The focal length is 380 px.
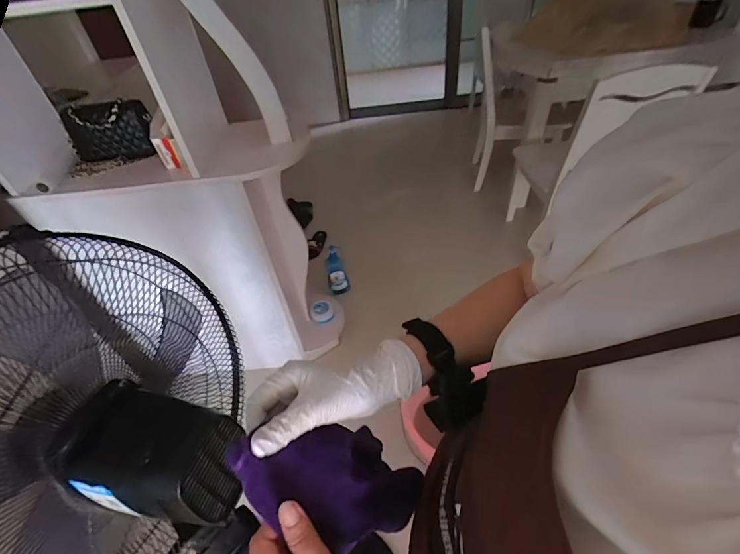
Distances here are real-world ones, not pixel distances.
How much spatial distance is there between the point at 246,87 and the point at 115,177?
46.6 cm

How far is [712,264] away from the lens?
168 millimetres

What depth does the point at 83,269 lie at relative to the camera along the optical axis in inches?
20.50

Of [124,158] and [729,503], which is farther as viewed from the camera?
[124,158]

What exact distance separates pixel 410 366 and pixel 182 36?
3.913 feet

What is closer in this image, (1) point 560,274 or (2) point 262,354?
(1) point 560,274

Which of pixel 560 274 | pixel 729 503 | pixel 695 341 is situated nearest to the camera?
pixel 729 503

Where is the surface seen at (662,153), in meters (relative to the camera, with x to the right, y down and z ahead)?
(0.139, -0.059, 0.181)

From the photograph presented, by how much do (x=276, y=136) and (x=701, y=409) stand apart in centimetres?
115.4

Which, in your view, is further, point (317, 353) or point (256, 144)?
point (317, 353)

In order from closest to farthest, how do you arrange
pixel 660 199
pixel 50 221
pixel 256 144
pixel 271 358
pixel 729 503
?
pixel 729 503 → pixel 660 199 → pixel 50 221 → pixel 256 144 → pixel 271 358

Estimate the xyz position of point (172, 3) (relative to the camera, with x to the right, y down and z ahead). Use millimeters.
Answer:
(-500, -693, 963)

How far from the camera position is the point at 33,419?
1.461ft

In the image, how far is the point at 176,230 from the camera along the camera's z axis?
42.86 inches

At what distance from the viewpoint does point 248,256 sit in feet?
3.99

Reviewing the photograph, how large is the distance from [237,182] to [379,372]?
2.837 ft

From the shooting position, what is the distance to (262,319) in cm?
140.0

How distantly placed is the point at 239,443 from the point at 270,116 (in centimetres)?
101.3

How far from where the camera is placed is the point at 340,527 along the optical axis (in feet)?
0.98

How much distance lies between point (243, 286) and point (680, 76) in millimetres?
1502

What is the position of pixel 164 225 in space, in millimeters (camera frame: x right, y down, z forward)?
(-580, -145, 1070)

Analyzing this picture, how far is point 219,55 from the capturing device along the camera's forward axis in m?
1.01

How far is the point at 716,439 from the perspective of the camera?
0.488ft
